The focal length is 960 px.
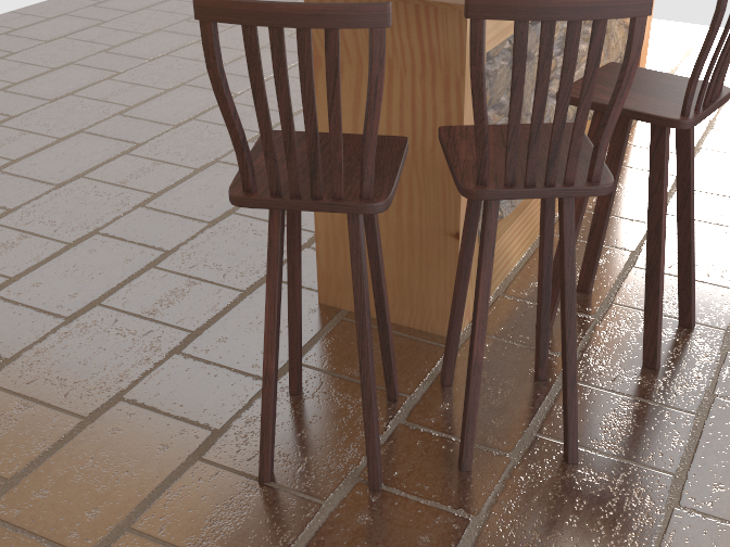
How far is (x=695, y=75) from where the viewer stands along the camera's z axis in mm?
2591

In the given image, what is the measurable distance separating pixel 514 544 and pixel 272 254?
954mm

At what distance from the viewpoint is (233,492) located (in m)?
2.63

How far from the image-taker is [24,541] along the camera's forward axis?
8.19 feet

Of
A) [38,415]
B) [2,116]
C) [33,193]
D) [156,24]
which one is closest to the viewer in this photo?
[38,415]

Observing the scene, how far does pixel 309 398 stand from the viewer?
298 centimetres

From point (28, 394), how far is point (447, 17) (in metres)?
1.70

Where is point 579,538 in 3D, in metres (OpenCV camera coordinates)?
(0.55, 0.68, 2.44)

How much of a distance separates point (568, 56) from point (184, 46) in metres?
4.55

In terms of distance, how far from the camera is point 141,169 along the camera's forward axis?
451 centimetres

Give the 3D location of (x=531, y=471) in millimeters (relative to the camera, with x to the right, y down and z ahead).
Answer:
(465, 553, 2664)

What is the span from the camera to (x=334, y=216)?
325cm

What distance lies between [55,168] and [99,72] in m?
1.41

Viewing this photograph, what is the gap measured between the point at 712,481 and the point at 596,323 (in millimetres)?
822

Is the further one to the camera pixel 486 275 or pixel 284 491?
pixel 284 491

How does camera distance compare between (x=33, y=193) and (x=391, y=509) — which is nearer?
(x=391, y=509)

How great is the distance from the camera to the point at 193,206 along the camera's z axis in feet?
13.7

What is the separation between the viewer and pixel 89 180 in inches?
174

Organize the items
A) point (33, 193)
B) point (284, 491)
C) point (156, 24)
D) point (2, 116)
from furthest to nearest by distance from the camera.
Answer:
point (156, 24) > point (2, 116) > point (33, 193) > point (284, 491)

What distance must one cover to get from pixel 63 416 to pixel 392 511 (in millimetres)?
1062

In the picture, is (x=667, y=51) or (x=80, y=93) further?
(x=667, y=51)

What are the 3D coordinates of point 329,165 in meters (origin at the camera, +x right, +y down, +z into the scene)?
(-0.09, -0.27, 2.39)

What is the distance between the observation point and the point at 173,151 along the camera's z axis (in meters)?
4.70
